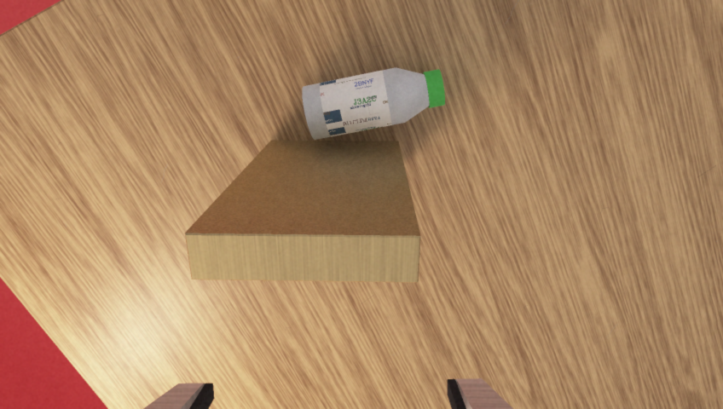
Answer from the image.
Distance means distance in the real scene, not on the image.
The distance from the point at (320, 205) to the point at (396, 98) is 14 cm.
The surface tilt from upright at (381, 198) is 0 deg.
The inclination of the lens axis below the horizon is 69 deg.
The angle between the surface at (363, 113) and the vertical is 76 deg.
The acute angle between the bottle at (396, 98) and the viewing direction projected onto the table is 75 deg.
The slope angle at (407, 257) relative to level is 0 deg.
